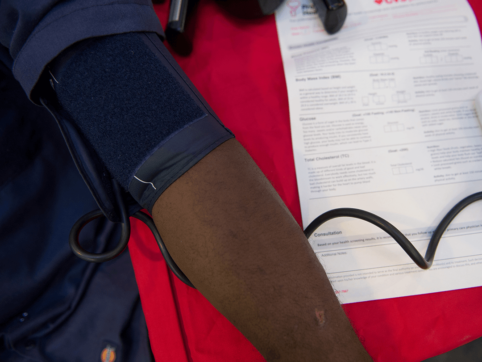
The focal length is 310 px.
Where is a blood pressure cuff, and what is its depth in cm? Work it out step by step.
Location: (130, 117)
Opposite edges: (76, 44), (173, 179)
Span in the image = √((173 − 76)² + (179 − 44)²) = 166 px
True span ≈ 13.0 cm
Depth = focal length × true span / span in the image = 310 × 13.0 / 166 = 24.3 cm
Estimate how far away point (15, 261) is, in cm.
31.7
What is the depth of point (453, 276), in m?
0.34
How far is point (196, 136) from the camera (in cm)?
23.7
